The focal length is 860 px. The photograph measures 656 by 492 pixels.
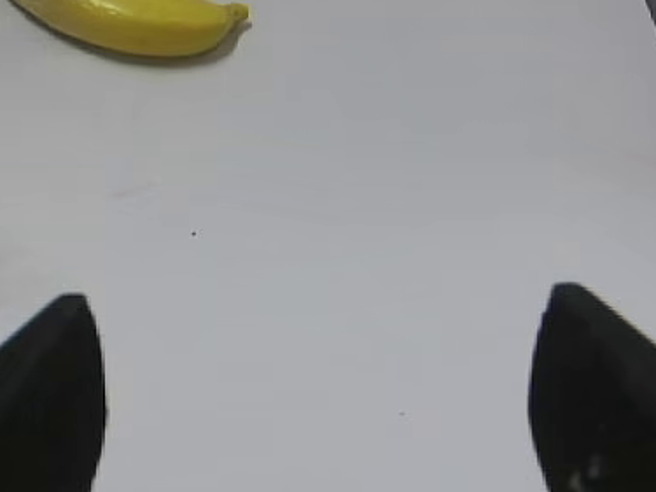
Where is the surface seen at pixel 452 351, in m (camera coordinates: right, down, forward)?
(0.054, 0.045, 0.374)

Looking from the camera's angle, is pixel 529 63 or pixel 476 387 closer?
pixel 476 387

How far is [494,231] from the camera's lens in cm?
41.1

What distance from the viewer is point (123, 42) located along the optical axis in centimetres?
44.1

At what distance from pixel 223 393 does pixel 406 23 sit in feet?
0.812

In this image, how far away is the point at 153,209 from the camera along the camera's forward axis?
0.401 metres

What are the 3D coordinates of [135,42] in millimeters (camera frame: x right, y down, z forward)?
(-100, -105, 440)

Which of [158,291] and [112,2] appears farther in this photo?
[112,2]

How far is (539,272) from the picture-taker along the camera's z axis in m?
0.400

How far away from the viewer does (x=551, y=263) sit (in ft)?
1.326

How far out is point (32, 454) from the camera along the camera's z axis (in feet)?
0.315

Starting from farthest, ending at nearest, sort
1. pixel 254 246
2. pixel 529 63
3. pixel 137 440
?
pixel 529 63, pixel 254 246, pixel 137 440

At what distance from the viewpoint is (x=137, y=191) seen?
0.405 metres

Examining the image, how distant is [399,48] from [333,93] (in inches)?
2.13

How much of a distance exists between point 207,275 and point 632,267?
198 millimetres

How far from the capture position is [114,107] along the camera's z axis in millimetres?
434

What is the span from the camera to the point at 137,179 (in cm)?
41.0

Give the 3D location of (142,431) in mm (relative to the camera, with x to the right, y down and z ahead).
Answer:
(-72, 72, 343)

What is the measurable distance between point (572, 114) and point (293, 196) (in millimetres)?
163

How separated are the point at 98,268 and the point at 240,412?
92mm

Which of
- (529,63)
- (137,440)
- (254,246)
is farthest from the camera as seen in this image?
(529,63)

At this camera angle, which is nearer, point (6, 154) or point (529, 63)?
point (6, 154)
